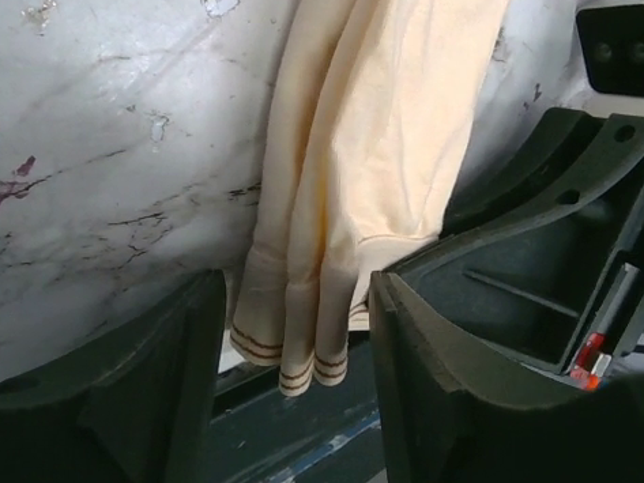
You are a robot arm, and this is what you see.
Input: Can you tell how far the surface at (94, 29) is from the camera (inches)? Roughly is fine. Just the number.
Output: 4
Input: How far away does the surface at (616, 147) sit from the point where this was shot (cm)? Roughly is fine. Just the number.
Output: 20
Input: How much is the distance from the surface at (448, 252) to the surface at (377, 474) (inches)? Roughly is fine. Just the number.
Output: 8
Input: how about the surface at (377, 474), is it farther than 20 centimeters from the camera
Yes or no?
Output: Yes.
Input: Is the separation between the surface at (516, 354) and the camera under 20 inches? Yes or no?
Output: Yes.
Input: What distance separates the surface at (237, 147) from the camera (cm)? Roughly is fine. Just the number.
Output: 14
